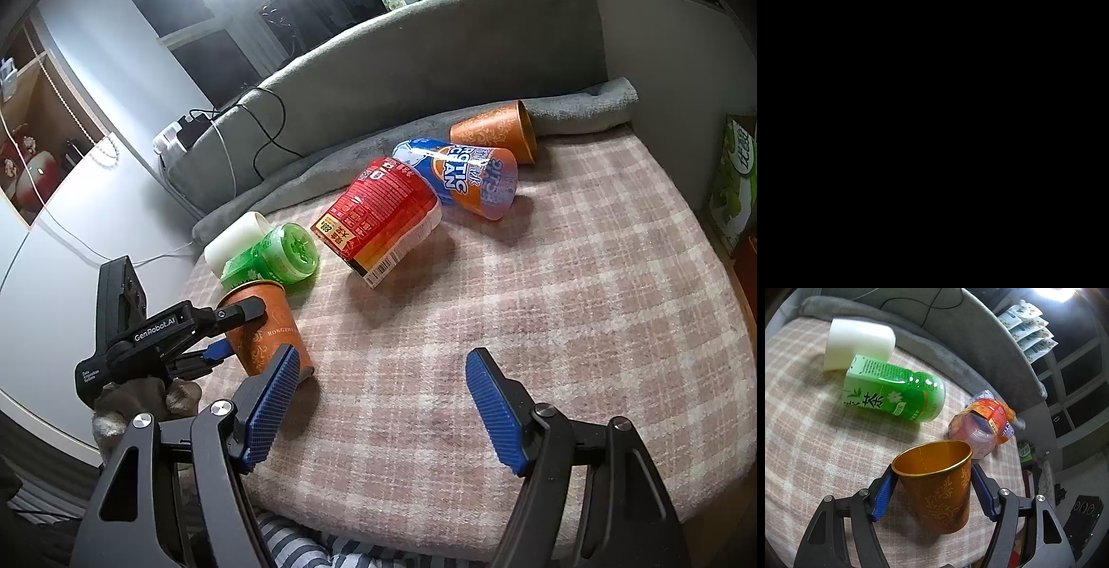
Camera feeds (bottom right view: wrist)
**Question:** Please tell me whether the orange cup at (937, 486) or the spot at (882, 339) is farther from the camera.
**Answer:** The spot at (882, 339).

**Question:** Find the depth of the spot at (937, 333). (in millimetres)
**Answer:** About 241 millimetres.

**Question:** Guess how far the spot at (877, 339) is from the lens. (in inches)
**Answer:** About 4.8 inches.

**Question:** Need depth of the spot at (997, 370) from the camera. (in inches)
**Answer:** About 12.2 inches.

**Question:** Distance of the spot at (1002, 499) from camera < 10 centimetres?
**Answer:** Yes.

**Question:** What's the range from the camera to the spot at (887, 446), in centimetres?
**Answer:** About 14.7 centimetres.

